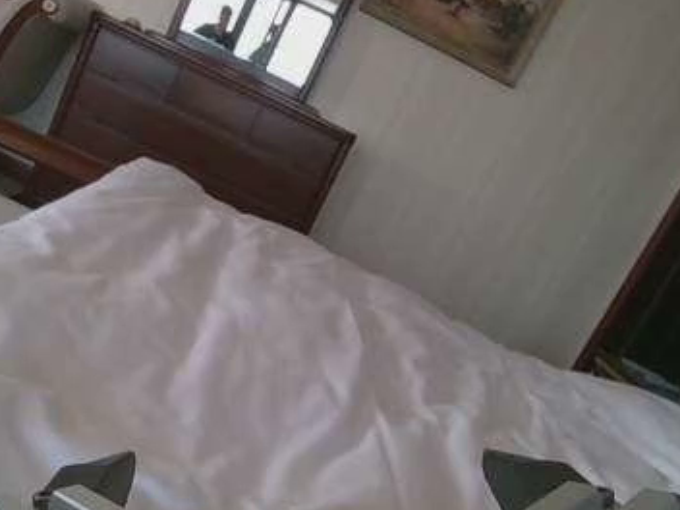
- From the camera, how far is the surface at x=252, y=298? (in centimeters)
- 101.1 centimeters
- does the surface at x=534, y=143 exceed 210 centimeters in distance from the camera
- yes
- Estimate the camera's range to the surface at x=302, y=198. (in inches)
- 123.3 inches
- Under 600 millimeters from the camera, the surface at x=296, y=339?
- no
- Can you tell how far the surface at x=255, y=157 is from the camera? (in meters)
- 3.076 meters
